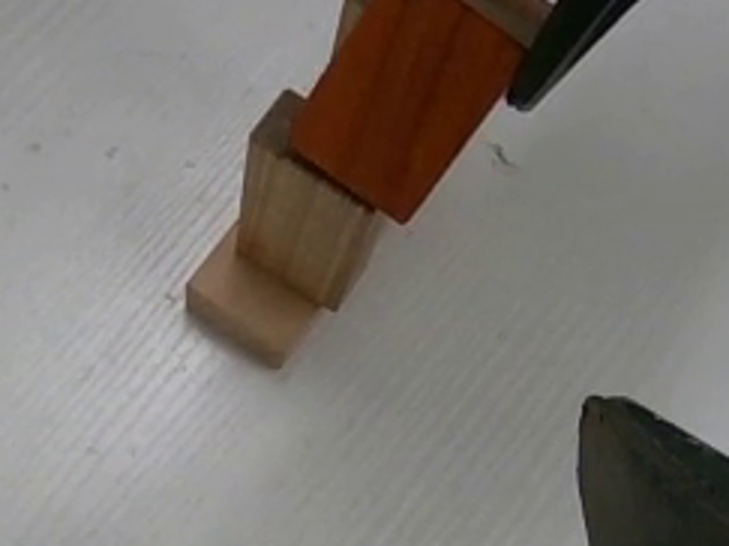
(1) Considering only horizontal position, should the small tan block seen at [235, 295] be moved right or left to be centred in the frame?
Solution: right
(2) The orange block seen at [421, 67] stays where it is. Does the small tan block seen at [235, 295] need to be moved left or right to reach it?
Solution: right
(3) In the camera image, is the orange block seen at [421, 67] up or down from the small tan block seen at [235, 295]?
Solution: up
